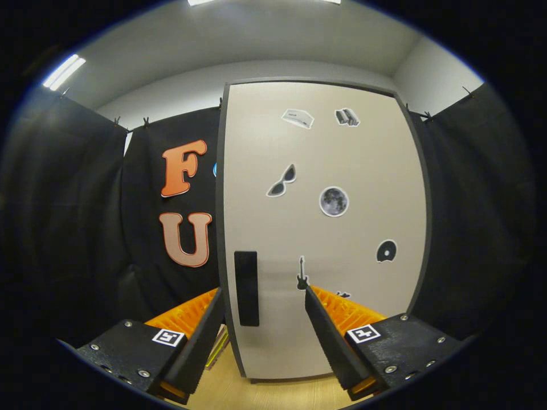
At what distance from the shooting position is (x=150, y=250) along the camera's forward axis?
2.524 ft

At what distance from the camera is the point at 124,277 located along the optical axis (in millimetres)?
670

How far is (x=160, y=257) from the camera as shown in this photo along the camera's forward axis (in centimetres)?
76.8

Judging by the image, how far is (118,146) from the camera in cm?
76.5

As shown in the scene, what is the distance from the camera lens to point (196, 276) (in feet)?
2.47

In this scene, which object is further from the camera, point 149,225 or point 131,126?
point 131,126

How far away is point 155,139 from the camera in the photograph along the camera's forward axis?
821mm

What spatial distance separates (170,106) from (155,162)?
21.29 inches

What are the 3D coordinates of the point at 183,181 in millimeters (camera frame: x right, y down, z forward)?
(-410, -128, 784)

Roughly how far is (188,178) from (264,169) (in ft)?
2.16

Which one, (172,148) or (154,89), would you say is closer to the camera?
(172,148)

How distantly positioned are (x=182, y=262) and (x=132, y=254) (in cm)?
31.4

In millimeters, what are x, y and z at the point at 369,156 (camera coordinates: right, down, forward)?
(144, -84, 247)

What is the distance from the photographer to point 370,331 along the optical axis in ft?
0.20

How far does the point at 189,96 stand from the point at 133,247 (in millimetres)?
1128

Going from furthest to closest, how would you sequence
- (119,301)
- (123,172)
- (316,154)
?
(123,172) → (119,301) → (316,154)

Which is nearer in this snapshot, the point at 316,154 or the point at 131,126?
the point at 316,154

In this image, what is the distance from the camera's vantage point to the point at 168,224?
0.78m

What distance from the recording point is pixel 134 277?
2.351 ft

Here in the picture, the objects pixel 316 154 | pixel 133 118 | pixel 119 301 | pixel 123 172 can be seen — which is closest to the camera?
pixel 316 154

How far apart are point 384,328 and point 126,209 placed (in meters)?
1.10

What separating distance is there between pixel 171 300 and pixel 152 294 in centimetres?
11.5

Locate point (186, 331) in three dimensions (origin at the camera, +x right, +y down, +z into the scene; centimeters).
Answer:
(-4.7, 8.0, 7.1)
